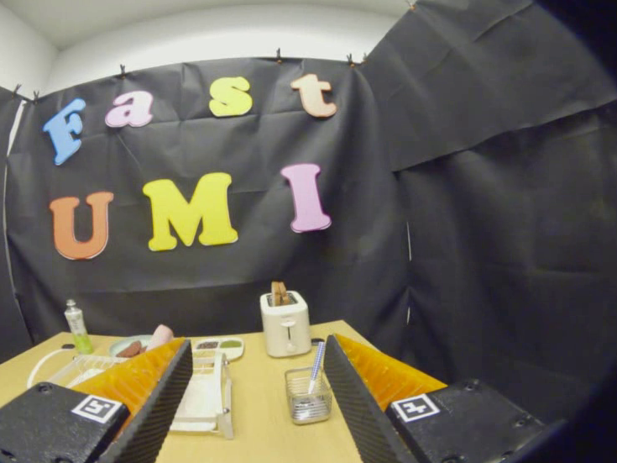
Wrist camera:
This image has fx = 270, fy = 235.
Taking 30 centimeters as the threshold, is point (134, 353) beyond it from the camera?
Yep

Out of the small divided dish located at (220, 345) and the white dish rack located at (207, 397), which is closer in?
white dish rack

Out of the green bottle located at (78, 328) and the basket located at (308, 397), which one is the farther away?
green bottle

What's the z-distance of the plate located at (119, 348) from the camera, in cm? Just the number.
61.5

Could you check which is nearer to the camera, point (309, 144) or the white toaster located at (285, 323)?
white toaster located at (285, 323)

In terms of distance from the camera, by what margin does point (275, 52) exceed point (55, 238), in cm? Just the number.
34.5

